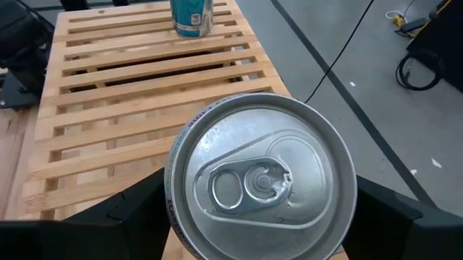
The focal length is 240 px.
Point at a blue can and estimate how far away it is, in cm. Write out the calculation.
Pixel: (192, 11)
Endpoints: (173, 18), (212, 18)
Size in the image = 212 - 173 = 39 px
Physical size ~ 4.8 cm
Depth = focal length * physical size / size in the image = 240 * 4.8 / 39 = 29.5 cm
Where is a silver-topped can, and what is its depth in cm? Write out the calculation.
Pixel: (261, 184)
Endpoints: (165, 176), (354, 176)
Size in the image = 354 - 165 = 189 px
Physical size ~ 6.1 cm
Depth = focal length * physical size / size in the image = 240 * 6.1 / 189 = 7.7 cm
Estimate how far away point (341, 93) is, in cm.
167.4
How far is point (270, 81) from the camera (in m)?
0.27
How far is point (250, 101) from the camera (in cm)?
8.3
